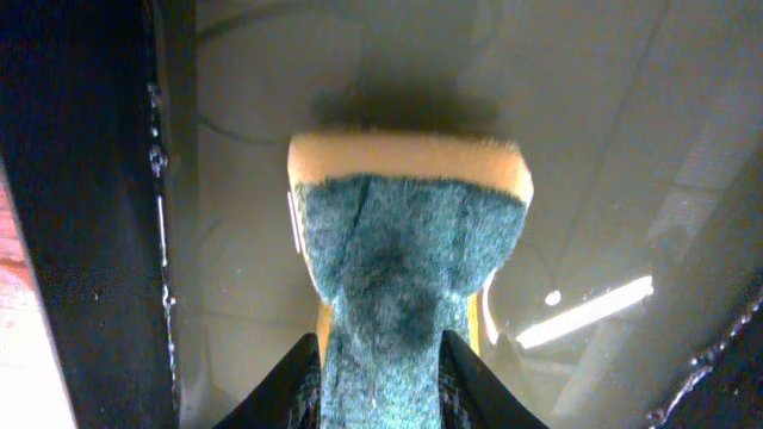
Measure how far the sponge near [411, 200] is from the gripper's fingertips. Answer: Looks like 4.0cm.
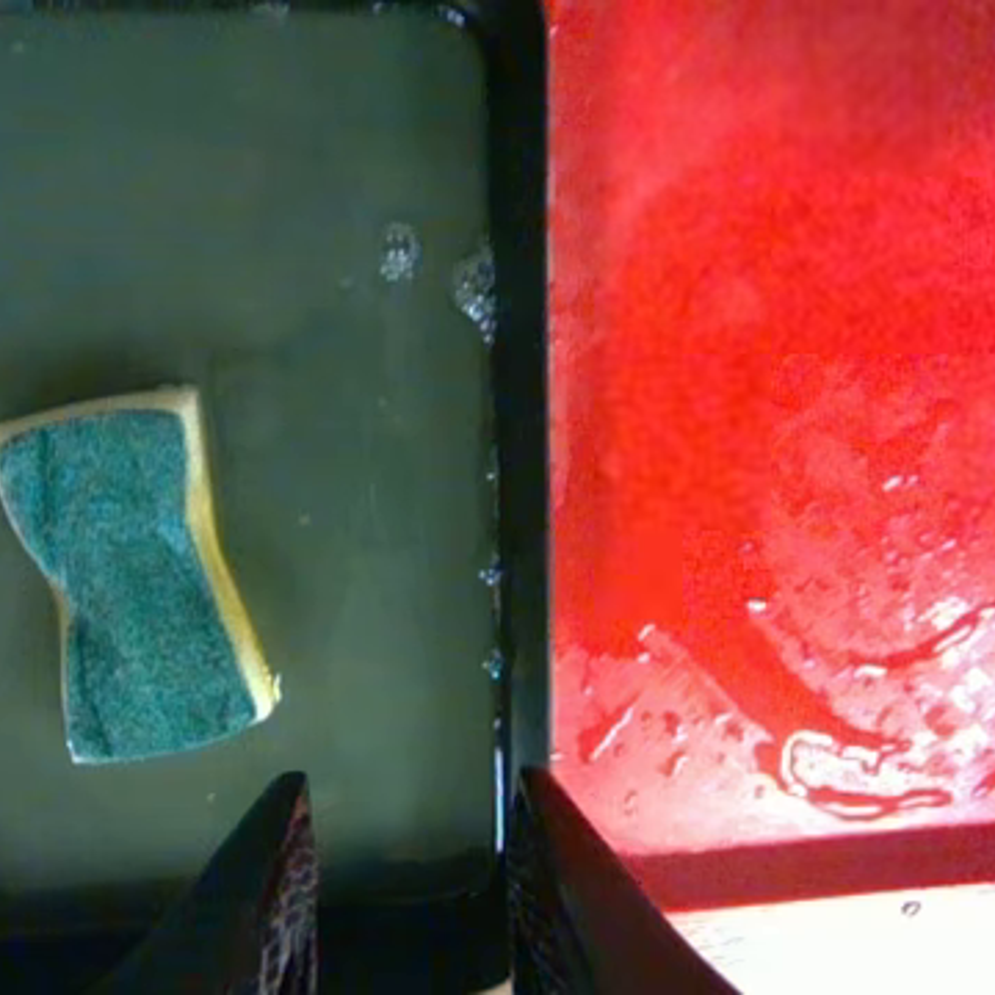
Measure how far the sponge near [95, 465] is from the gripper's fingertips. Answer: Looks like 15.7cm.
